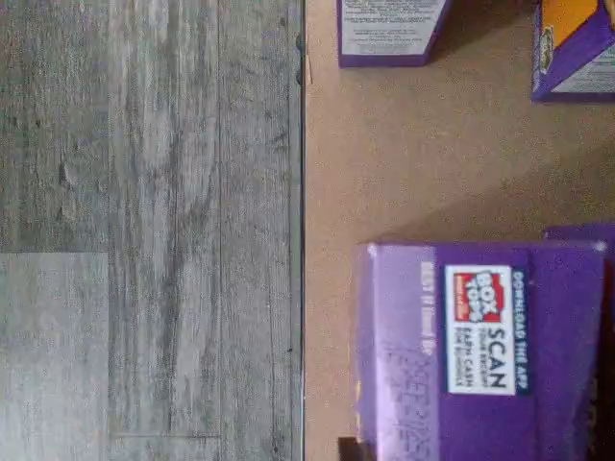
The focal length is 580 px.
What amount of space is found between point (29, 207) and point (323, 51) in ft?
0.75

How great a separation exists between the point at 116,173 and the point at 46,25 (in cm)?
11.2

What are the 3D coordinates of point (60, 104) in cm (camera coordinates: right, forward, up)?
(-17.4, 39.6, 9.3)

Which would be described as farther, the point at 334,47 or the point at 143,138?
the point at 143,138

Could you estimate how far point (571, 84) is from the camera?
276 mm

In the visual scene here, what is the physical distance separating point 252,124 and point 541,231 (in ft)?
0.64

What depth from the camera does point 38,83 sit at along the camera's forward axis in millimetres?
397

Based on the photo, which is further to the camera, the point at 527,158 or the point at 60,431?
the point at 60,431

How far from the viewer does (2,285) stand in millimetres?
397

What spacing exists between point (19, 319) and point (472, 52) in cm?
33.5

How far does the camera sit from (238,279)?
0.39 metres

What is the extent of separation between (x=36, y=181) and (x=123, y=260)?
0.08 metres

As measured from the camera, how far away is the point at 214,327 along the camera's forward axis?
0.39 m

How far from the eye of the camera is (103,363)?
0.39 m

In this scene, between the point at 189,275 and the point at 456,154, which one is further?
the point at 189,275

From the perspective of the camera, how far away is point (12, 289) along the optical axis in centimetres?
39.7

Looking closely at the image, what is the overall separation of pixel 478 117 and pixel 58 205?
0.28m

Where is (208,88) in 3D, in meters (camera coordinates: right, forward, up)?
(-0.073, 0.393, 0.103)

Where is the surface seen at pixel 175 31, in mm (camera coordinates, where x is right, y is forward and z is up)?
(-95, 394, 142)

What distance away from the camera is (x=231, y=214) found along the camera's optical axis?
392 millimetres

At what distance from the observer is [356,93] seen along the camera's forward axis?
0.32m
